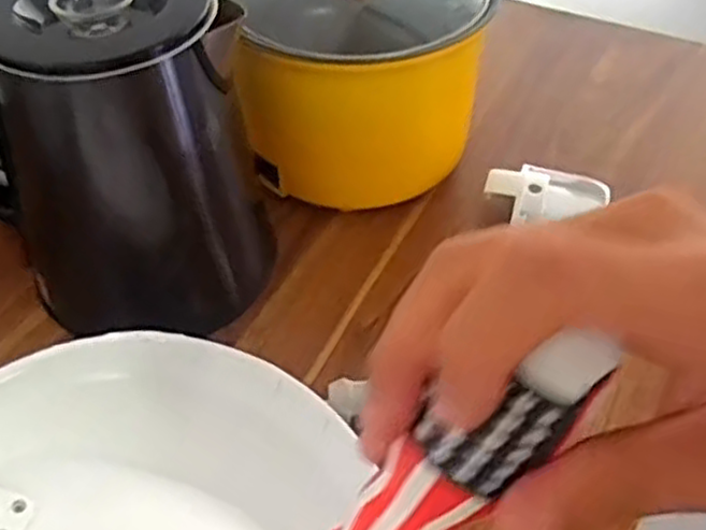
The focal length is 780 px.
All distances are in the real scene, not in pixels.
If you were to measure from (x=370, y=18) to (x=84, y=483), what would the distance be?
34.3cm

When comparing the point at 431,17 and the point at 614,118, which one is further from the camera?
the point at 614,118

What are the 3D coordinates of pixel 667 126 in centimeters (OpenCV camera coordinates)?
(23.0, -10.2, 57.3)

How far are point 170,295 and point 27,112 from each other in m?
0.123

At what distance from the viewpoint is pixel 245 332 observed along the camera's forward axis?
445 mm

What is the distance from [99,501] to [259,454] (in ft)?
0.246

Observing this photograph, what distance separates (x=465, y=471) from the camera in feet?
0.588

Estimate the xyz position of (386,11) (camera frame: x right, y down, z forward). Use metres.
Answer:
(0.023, -0.173, 0.526)

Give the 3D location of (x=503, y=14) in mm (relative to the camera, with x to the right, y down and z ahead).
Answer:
(132, -220, 681)

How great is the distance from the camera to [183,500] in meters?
0.348

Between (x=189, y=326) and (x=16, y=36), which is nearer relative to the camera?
(x=16, y=36)

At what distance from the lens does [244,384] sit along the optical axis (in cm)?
36.8

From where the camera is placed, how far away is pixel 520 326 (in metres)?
0.158

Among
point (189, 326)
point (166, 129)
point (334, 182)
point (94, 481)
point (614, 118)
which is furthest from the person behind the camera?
point (614, 118)

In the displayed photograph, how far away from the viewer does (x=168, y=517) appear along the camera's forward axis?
33.8cm

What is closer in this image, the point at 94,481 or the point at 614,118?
the point at 94,481

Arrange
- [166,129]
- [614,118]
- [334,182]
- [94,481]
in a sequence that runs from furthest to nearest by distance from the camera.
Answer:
[614,118]
[334,182]
[166,129]
[94,481]

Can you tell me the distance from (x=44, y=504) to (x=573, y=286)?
0.256 m

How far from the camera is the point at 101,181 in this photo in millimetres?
396

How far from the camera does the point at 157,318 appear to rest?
0.435 meters

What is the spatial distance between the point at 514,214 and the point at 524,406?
340mm

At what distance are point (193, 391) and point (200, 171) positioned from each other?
0.126 m

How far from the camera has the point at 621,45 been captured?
0.650 m
